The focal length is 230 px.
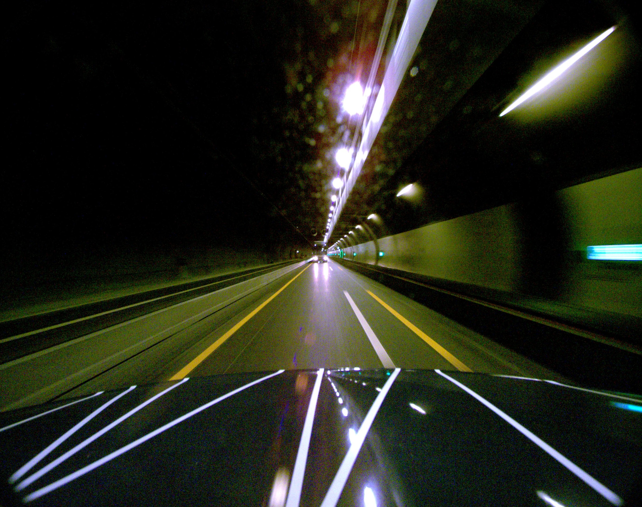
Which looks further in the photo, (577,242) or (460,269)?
(460,269)

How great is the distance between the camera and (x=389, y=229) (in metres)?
20.0

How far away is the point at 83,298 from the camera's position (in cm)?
941

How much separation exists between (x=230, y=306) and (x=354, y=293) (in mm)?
4706

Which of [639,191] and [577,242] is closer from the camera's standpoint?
[639,191]

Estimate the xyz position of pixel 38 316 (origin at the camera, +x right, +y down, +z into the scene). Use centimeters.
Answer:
(-876, 187, 695)

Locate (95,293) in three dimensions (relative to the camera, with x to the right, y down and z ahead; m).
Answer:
(-10.07, 1.69, 10.01)

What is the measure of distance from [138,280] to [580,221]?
1805 centimetres

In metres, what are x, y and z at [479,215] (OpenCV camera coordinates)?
(6.13, -1.59, 8.78)

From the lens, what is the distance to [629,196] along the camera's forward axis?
4.56 metres

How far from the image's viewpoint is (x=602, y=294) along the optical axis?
16.8ft

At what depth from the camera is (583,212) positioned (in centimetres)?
541

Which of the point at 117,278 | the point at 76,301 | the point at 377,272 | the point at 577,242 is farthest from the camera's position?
the point at 377,272

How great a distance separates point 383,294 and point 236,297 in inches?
218

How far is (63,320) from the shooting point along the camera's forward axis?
21.2 feet

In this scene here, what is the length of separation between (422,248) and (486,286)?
6250mm

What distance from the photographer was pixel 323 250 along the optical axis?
42.1m

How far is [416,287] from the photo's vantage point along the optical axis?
1043 centimetres

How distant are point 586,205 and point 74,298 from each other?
55.8 ft

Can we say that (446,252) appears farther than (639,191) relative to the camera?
Yes

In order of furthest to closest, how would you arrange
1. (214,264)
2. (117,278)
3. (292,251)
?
1. (292,251)
2. (214,264)
3. (117,278)

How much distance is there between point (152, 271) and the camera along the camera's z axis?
44.5ft

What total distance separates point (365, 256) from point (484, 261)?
2506 cm
